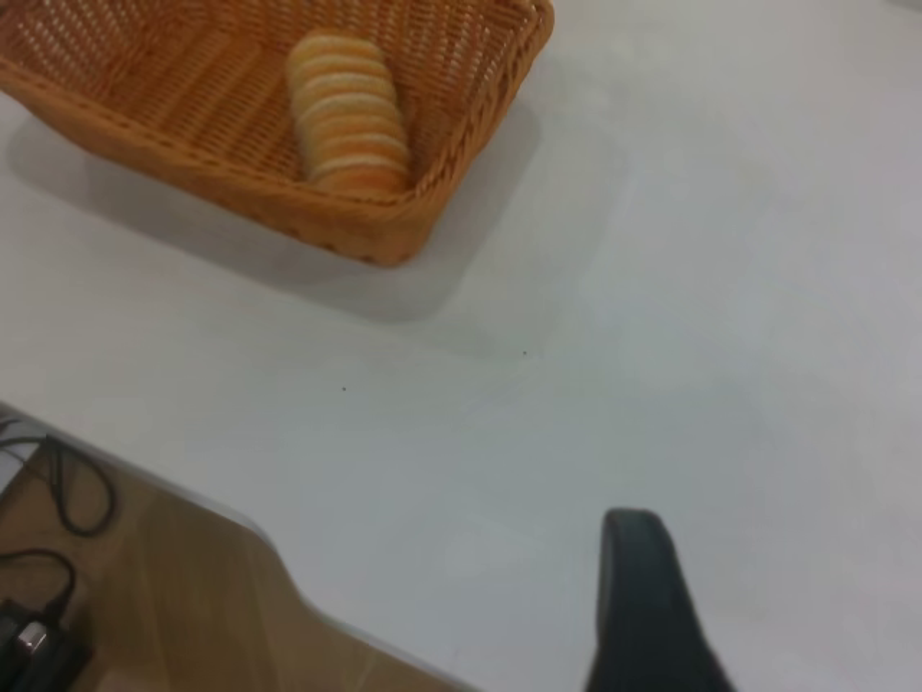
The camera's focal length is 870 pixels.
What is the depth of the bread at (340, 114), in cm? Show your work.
True size: about 6.1 cm
Opposite edges: (294, 124), (396, 104)
Size in the image = sqrt((396 - 294)^2 + (124 - 104)^2) = 104 px
Distance from the camera = focal length * true size / size in the image = 870 * 6.1 / 104 = 51.0 cm
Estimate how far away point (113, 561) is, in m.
1.299
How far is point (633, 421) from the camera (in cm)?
47.3
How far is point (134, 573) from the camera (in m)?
1.291
